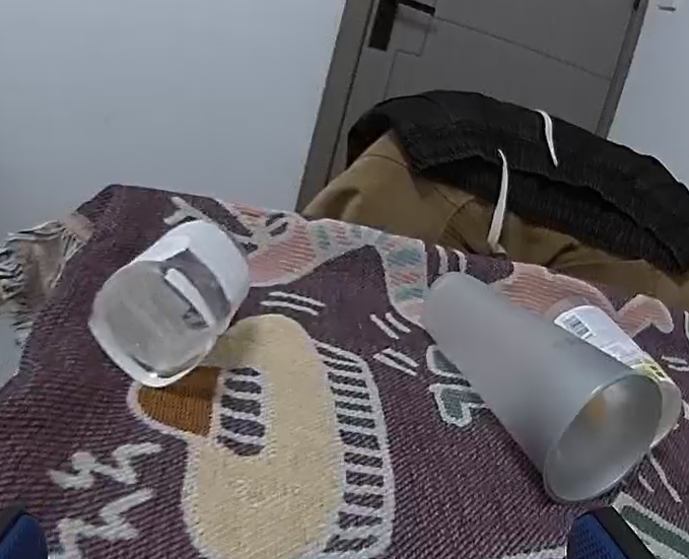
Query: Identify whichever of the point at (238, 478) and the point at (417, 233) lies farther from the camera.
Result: The point at (417, 233) is more distant.
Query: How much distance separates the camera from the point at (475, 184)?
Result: About 746 mm from the camera.
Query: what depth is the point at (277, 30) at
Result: It's 1573 mm away.
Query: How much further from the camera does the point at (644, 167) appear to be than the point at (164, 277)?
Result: About 475 mm.
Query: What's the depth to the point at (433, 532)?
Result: Depth: 276 mm.
